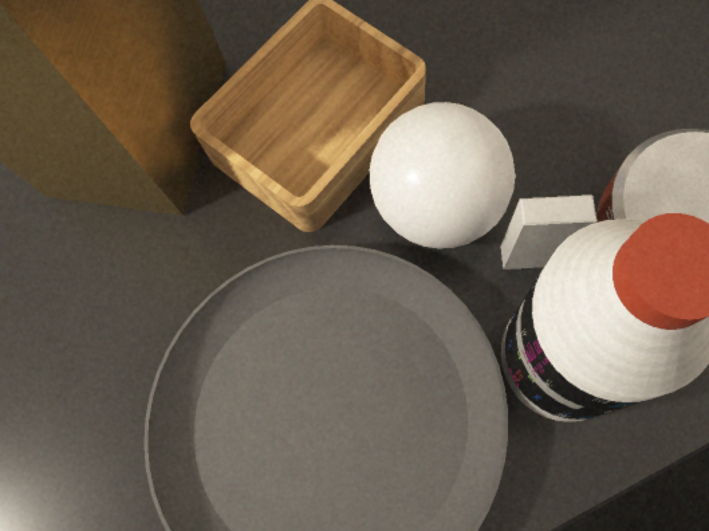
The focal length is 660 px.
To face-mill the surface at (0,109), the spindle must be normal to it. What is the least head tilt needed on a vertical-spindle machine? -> 90°
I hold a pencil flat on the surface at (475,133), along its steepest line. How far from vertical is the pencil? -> 65°
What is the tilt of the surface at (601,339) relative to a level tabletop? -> 59°
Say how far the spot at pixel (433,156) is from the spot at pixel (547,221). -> 5.4 centimeters
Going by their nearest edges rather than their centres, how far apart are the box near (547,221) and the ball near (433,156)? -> 0.5 centimeters
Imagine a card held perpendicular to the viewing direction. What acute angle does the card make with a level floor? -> 18°
